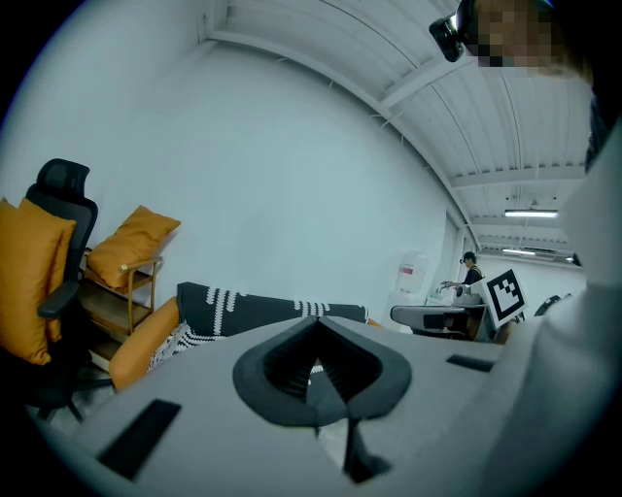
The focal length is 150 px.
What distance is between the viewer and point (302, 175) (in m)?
1.017

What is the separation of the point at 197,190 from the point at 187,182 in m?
0.097

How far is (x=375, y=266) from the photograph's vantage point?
1364mm

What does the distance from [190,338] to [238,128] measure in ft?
4.460

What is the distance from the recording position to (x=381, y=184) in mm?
1353

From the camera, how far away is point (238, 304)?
2.700 feet

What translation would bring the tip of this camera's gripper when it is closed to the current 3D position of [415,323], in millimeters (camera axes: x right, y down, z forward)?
(122, 47, 41)

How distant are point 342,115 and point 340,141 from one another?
346 millimetres

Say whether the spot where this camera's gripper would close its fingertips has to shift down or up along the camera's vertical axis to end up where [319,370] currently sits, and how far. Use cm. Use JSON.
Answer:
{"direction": "down", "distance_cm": 63.7}

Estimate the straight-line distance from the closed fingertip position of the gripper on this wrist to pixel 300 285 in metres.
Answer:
0.976

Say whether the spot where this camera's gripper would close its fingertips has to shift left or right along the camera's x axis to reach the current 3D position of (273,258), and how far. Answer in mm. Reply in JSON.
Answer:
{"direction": "left", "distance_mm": 274}

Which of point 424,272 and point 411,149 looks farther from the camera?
point 411,149

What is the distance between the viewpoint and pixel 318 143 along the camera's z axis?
1.051 meters

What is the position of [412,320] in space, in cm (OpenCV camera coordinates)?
(12.8, 9.7, 15.5)

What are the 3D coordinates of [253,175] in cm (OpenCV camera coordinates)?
(-39.5, -46.6, 87.5)

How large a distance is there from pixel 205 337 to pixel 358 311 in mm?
1180

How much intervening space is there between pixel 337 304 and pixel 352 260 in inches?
15.39

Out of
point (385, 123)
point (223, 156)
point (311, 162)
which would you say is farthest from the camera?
point (385, 123)

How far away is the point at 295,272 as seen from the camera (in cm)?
103.3

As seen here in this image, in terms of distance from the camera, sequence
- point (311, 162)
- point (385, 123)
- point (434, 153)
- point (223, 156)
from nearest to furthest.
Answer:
point (223, 156) → point (311, 162) → point (385, 123) → point (434, 153)

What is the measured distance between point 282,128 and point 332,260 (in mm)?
1104

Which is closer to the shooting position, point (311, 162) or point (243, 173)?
point (243, 173)

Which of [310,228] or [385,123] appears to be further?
[385,123]

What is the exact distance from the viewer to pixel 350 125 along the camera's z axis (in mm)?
1173

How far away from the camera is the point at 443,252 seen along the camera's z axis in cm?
213.4

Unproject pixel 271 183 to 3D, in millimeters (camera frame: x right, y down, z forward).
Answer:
(-281, -419, 931)

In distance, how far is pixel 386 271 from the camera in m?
1.438
